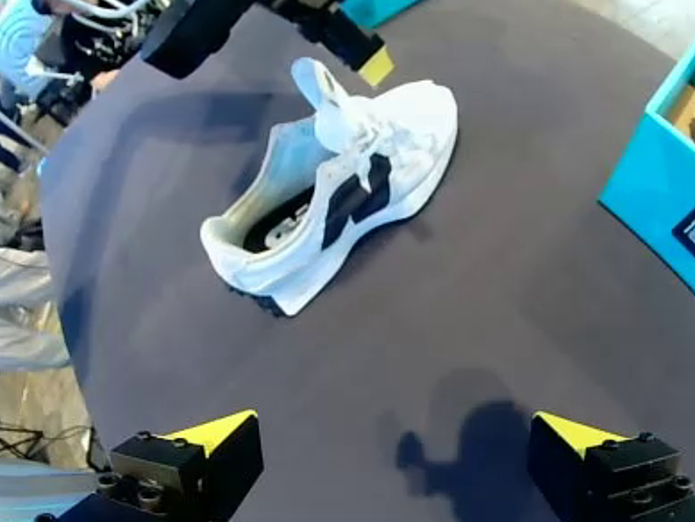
How far does point (508, 274) sit from point (585, 186)? In cm, please. No need to be exact. Answer in JSON.
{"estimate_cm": 13}
Where along the depth axis is point (585, 186), counting from the camera? In cm, please. No need to be exact. Answer in JSON.
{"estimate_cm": 33}
Which of point (292, 258) and point (347, 270) is the camera farther from? Answer in JSON.
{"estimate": "point (347, 270)"}
Please report the distance between the lens and point (620, 65). In cm, please. No need to be exact. Answer in JSON.
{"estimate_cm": 36}
Point (445, 496) is how far from the camera? In cm, please. No need to be exact. Answer in JSON.
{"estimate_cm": 27}
